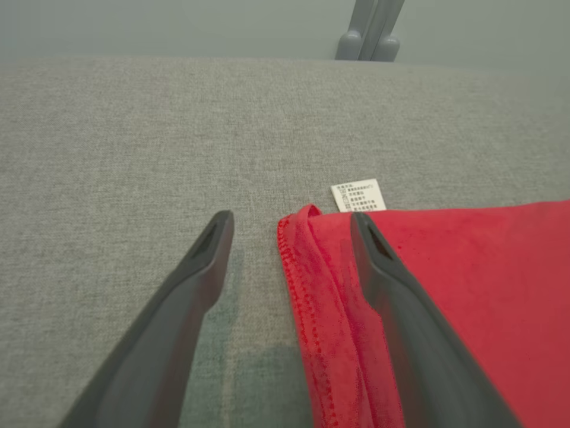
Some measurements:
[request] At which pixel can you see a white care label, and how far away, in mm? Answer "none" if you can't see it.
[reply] (358, 194), 152 mm
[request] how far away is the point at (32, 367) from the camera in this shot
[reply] 104 mm.
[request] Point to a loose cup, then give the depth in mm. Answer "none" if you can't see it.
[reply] none
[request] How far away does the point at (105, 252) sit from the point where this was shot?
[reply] 126 mm.
